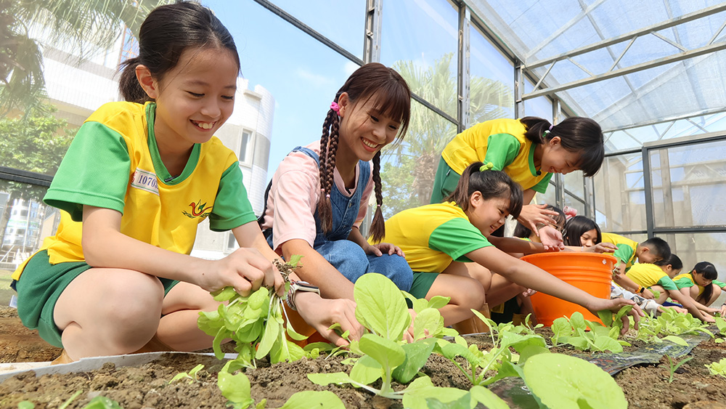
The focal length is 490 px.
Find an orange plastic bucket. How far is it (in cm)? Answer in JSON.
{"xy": [575, 275], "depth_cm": 169.9}
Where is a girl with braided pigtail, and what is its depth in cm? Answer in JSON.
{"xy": [341, 187], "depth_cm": 138.5}
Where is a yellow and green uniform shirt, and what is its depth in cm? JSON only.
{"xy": [141, 185], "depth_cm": 97.7}
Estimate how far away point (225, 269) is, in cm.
73.0
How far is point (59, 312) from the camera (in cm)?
87.0
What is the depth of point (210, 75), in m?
0.928
